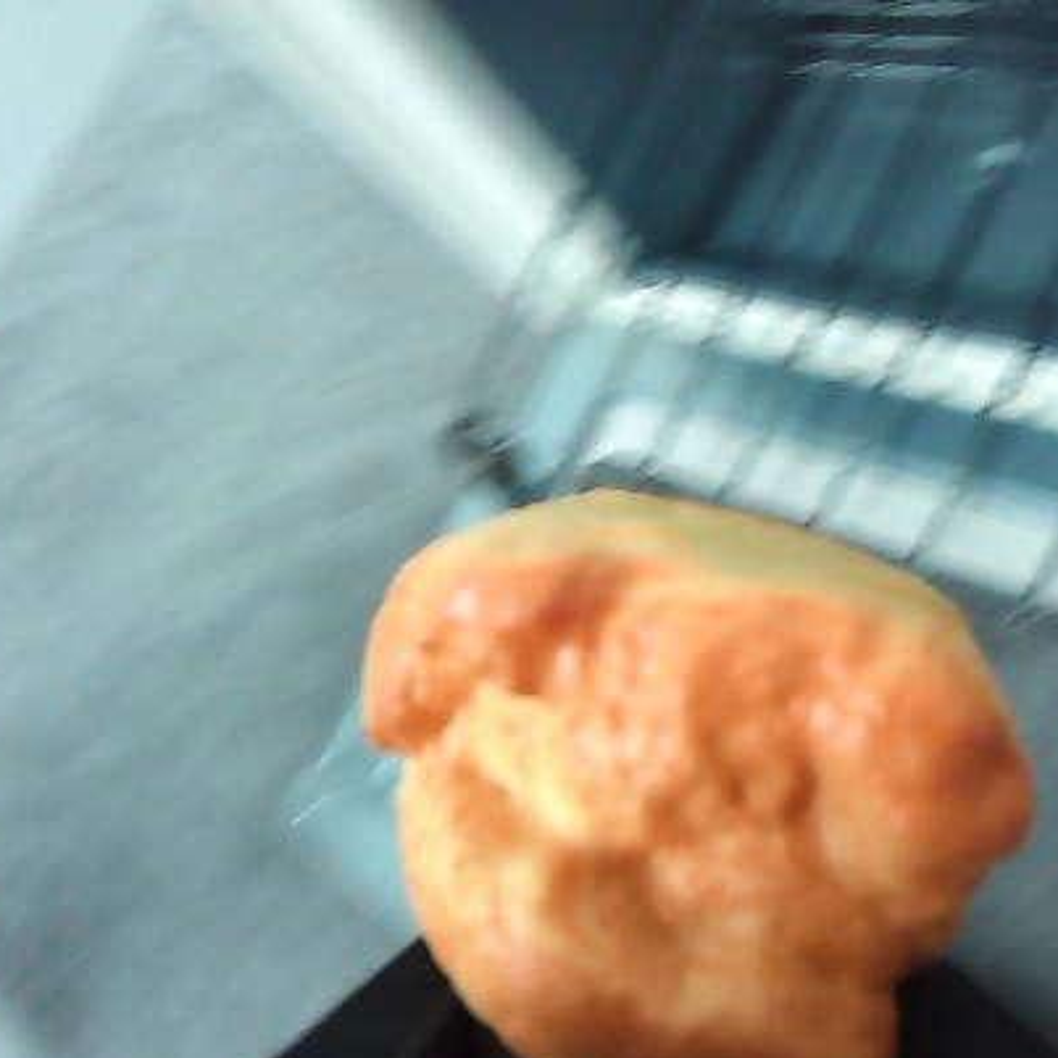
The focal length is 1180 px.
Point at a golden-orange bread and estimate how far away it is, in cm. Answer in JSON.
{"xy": [717, 777], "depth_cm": 8.2}
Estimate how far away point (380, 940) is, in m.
0.360
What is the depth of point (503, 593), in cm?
8.7
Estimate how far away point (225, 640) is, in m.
0.455
